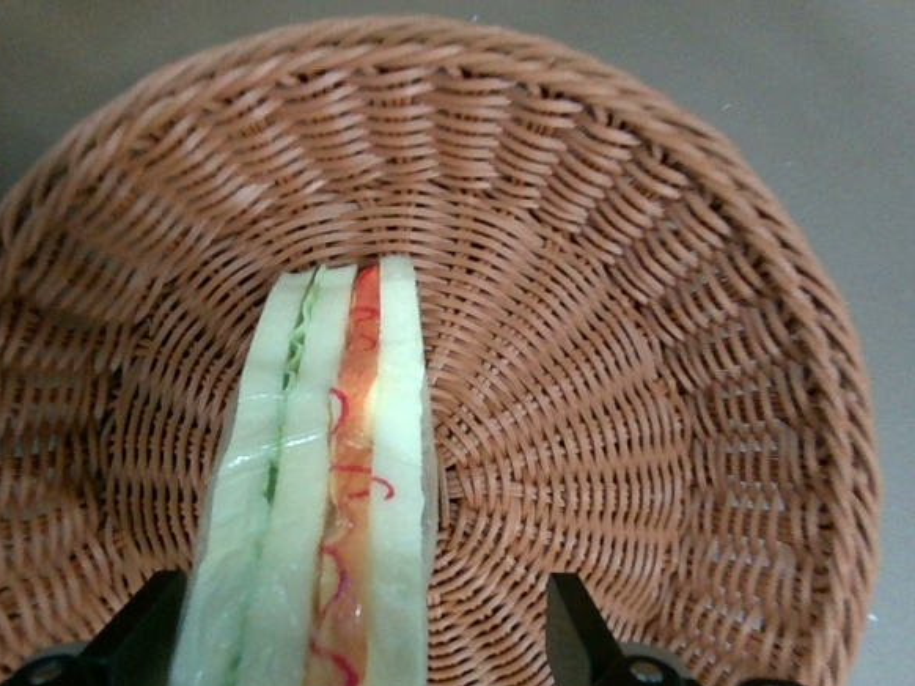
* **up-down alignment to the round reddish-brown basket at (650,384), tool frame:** 4.2 centimetres up
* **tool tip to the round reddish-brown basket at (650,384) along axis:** 6.7 centimetres
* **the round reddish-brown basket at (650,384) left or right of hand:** right
